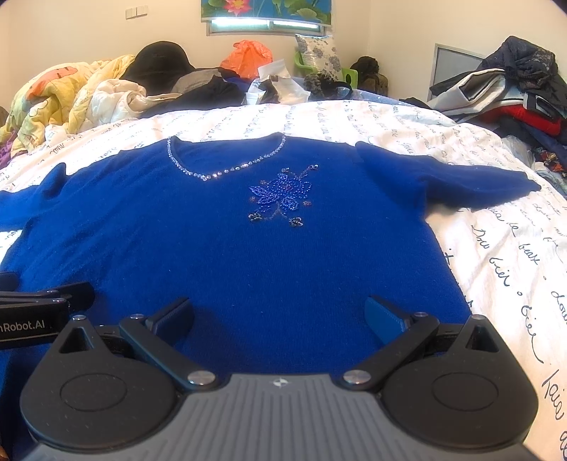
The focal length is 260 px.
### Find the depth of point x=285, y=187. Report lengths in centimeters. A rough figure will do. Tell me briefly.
I'd estimate 26 centimeters.

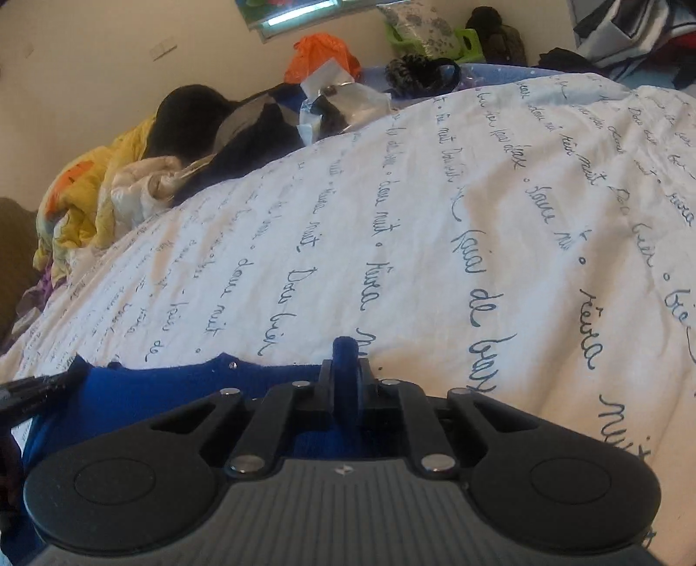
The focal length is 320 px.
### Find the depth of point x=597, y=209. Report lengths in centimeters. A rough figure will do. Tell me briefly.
I'd estimate 17 centimeters.

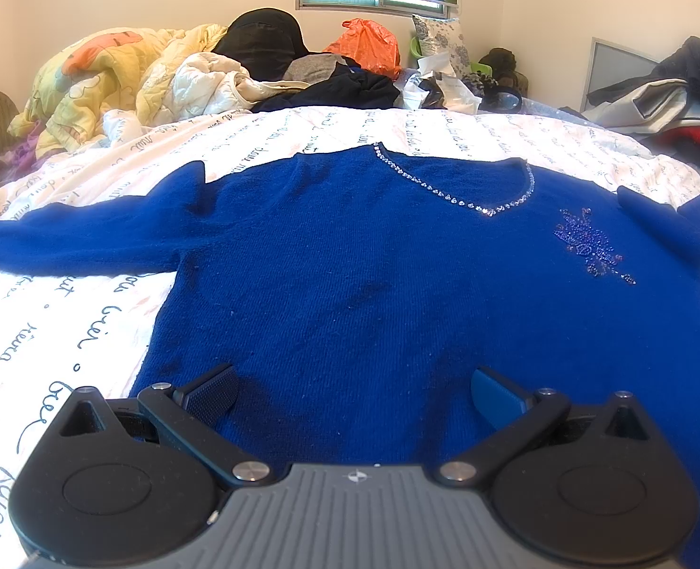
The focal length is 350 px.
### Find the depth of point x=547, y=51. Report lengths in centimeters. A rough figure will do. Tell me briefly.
I'd estimate 189 centimeters.

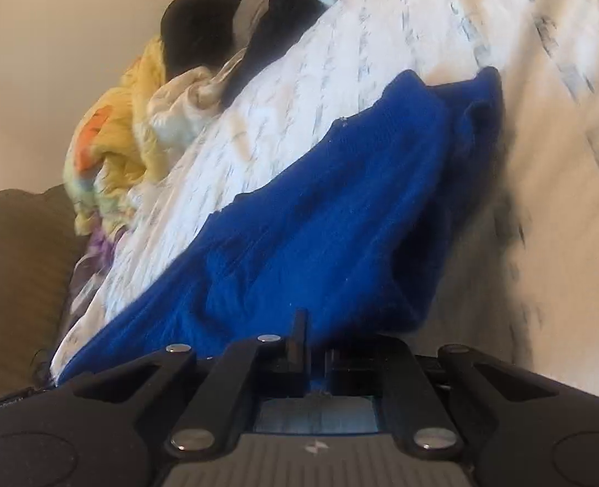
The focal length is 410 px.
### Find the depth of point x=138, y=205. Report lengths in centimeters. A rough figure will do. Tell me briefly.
I'd estimate 89 centimeters.

